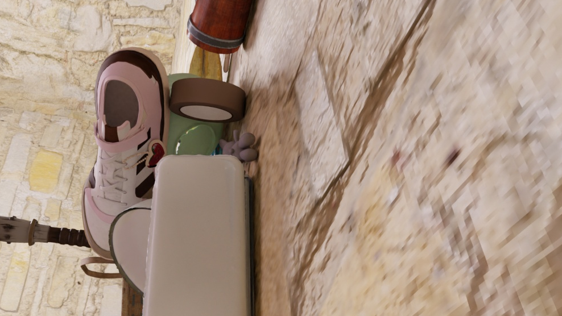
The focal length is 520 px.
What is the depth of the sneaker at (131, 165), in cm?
65.7
